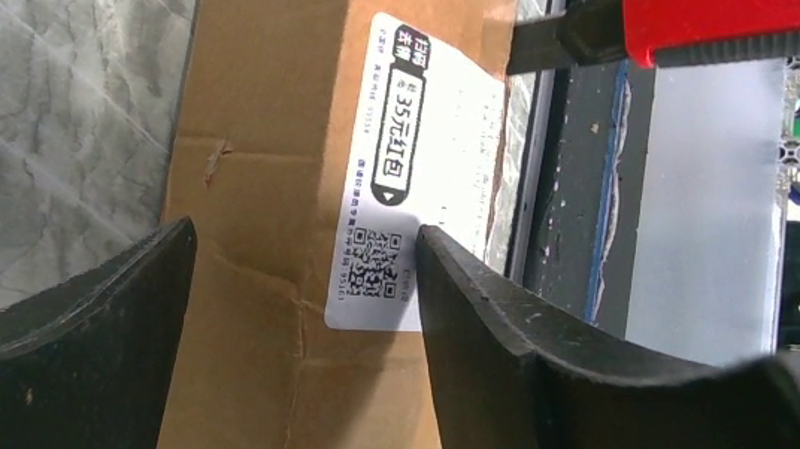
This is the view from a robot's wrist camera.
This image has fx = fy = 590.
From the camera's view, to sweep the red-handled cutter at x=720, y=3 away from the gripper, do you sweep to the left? No.
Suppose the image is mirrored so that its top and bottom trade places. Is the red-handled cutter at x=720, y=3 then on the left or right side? Right.
